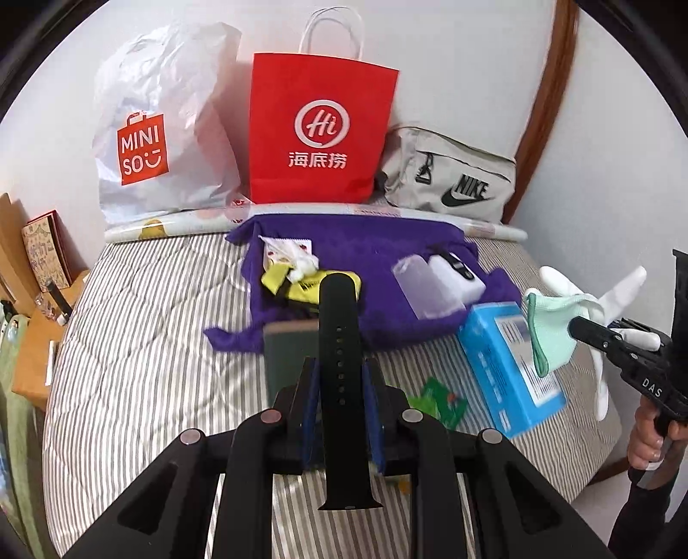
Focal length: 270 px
Between the blue box at (x=512, y=366) and the white box at (x=456, y=275), the one more in the foreground is the blue box.
Between the purple cloth at (x=387, y=245) and the black watch strap at (x=340, y=327), the one more in the foreground is the black watch strap.
Between the Nike bag at (x=452, y=181) and the glove at (x=555, y=331), the one more in the foreground is the glove.
Between the Miniso bag at (x=159, y=129) and the red paper bag at (x=318, y=129), the one more in the foreground is the Miniso bag.
Between the yellow pouch at (x=297, y=286) and pixel (x=294, y=463), the one more in the foreground is pixel (x=294, y=463).
Between the striped bed at (x=142, y=344) and pixel (x=379, y=431), the one more in the foreground is pixel (x=379, y=431).
